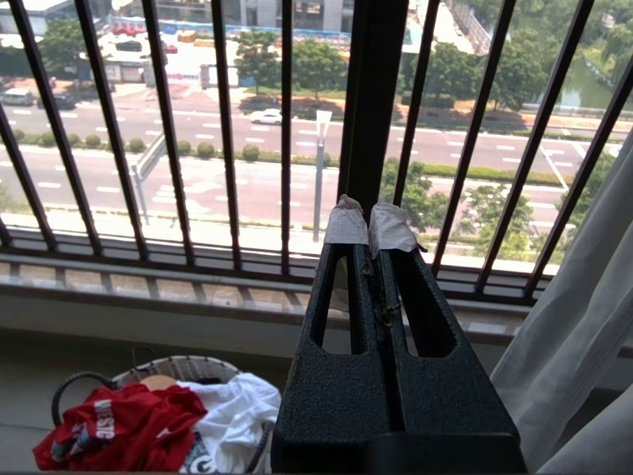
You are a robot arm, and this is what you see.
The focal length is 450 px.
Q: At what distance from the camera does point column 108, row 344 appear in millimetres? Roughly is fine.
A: 1347
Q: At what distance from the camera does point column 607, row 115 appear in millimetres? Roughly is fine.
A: 855
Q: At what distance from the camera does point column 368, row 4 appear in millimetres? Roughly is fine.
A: 773
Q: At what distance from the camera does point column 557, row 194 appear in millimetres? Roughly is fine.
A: 1008
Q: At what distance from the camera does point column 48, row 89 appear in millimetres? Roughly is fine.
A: 954
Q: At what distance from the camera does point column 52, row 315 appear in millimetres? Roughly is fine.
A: 1277
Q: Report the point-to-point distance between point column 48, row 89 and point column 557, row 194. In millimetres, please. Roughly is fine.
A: 1121
